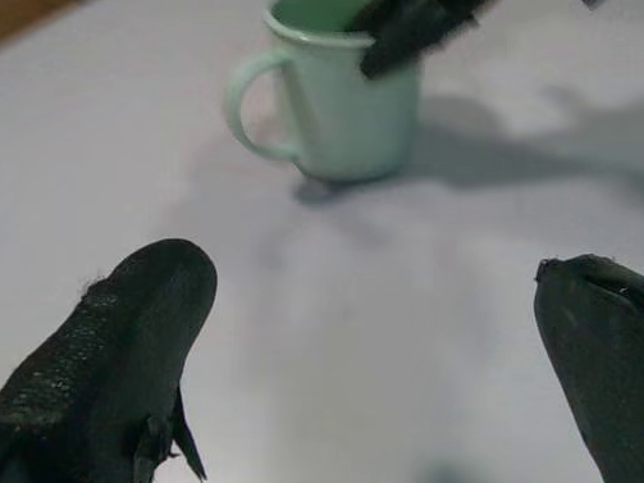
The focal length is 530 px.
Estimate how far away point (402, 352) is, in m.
0.220
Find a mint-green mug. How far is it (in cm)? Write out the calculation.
Pixel: (350, 124)
Edge pixels: (239, 68), (419, 89)
Size in the image = sqrt((419 - 239)^2 + (89 - 68)^2) = 181 px
Real size ≈ 8.7 cm
Depth = focal length * real size / size in the image = 530 * 8.7 / 181 = 25.5 cm
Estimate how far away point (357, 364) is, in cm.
22.0
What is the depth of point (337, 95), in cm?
23.9
